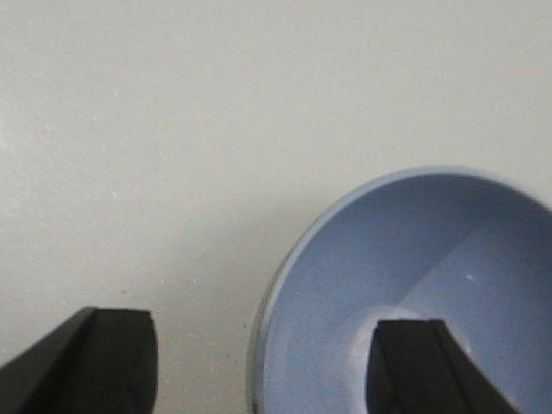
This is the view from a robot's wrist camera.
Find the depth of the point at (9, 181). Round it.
26 cm

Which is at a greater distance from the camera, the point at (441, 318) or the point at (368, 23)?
The point at (368, 23)

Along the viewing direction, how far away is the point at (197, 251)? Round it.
26 cm

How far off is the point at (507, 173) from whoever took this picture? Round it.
28 cm

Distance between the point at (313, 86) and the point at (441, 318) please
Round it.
12 cm

